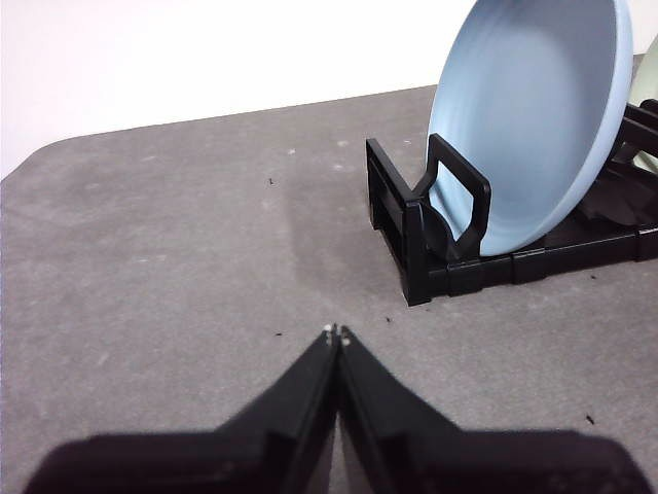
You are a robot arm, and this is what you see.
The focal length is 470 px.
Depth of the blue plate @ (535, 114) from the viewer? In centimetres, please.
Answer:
The distance from the camera to the blue plate @ (535, 114) is 32 centimetres.
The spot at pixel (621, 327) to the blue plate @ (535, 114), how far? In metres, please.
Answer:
The distance of the spot at pixel (621, 327) from the blue plate @ (535, 114) is about 0.15 metres.
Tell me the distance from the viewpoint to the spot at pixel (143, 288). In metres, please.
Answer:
The z-distance from the camera to the spot at pixel (143, 288) is 0.36 metres.
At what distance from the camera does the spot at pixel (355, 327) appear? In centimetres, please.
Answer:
The range from the camera to the spot at pixel (355, 327) is 31 centimetres.
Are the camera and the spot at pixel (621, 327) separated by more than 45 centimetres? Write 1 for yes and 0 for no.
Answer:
0
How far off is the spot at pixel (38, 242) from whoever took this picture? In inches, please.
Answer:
The distance between the lens and the spot at pixel (38, 242) is 18 inches.
